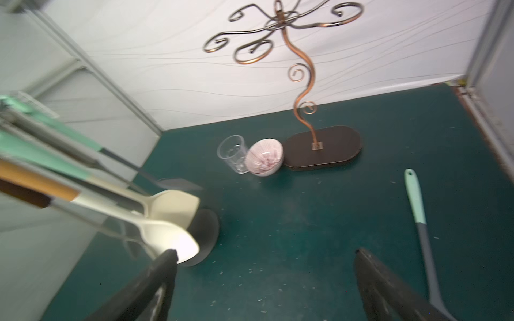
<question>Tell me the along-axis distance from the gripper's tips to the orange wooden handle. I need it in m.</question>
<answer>0.138</answer>
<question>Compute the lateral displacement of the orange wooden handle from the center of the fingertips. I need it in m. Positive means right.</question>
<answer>-0.293</answer>
